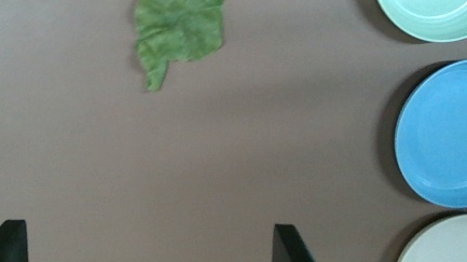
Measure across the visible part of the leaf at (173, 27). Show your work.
Real span ≈ 10.3 cm
Edge pixels: (136, 27), (222, 27)
Apparent span = 222 - 136 = 86 px
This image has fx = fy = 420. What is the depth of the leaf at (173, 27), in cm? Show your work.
Depth = focal length × real span / apparent span = 420 × 10.3 / 86 = 50.3 cm
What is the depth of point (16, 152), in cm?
50.9
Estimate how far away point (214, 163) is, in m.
0.534
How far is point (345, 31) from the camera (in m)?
0.520
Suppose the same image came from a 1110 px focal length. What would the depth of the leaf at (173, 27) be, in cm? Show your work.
Depth = focal length × real span / apparent span = 1110 × 10.3 / 86 = 132.9 cm
